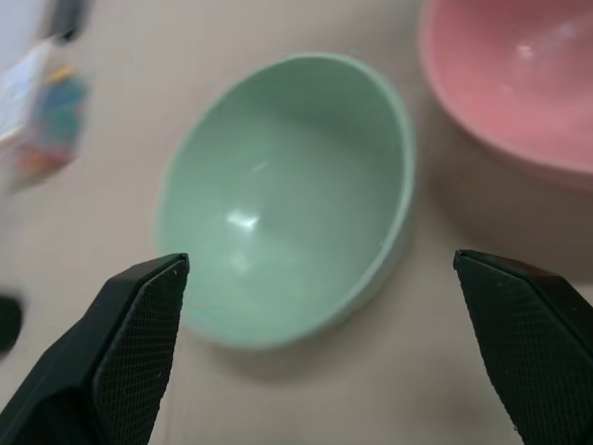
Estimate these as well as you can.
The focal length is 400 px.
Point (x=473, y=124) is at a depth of 12.6 centimetres.
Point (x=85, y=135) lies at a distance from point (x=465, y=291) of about 42.3 centimetres.
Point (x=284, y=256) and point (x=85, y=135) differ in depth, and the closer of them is point (x=284, y=256).
